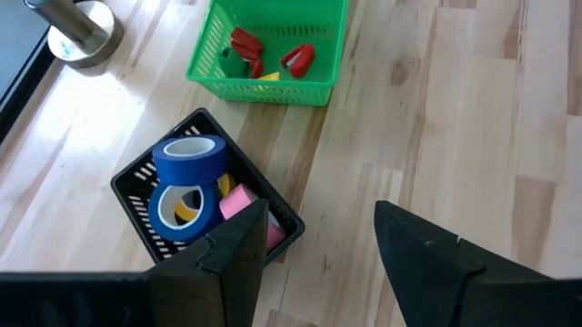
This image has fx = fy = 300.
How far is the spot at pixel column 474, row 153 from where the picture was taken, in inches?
11.0 inches
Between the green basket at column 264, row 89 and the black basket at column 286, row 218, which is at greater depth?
the green basket
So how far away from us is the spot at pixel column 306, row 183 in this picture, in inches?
11.7 inches
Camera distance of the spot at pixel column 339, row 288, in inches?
10.2 inches
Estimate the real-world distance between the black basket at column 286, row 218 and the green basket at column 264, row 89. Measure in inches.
5.3 inches
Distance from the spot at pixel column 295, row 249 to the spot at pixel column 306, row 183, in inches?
2.6 inches
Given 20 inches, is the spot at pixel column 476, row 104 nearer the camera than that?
yes
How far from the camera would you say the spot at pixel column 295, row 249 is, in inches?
10.9 inches
